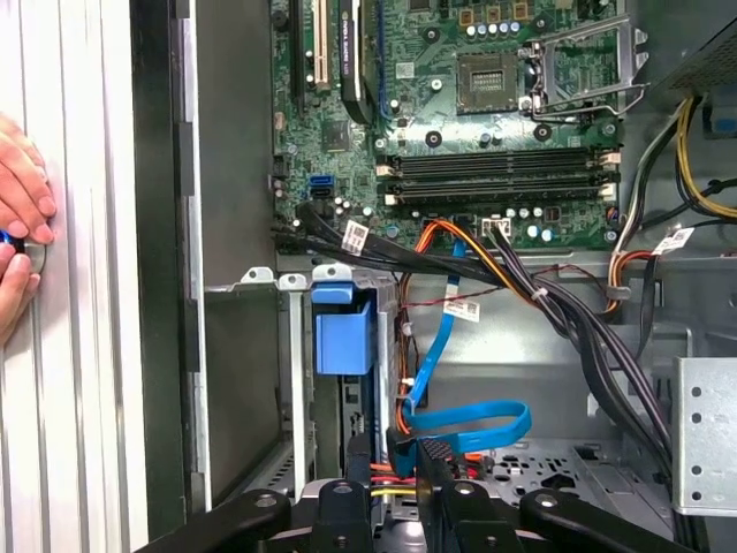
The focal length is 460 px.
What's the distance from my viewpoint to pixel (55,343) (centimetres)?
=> 40.6 cm
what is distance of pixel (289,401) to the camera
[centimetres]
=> 36.1 cm
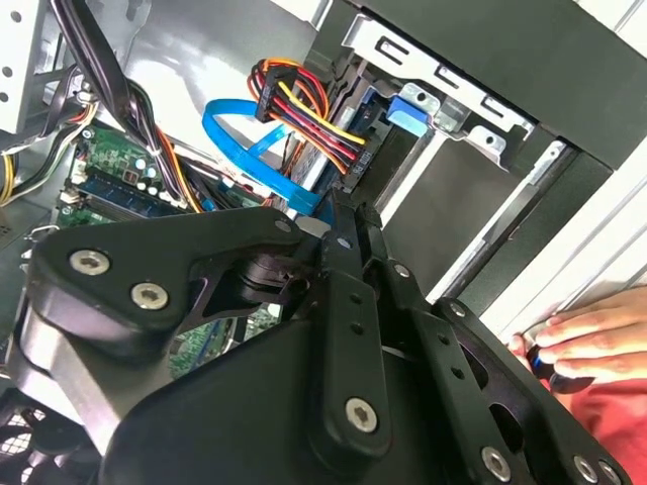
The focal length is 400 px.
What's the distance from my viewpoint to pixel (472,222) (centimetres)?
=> 20.4 cm
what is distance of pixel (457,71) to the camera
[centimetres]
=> 14.6 cm
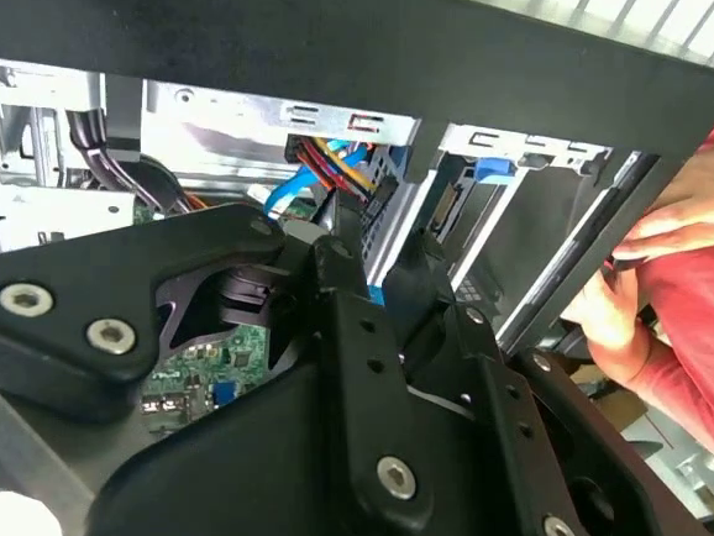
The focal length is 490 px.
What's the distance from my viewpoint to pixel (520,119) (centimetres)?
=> 16.8 cm
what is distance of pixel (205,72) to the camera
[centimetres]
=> 12.5 cm
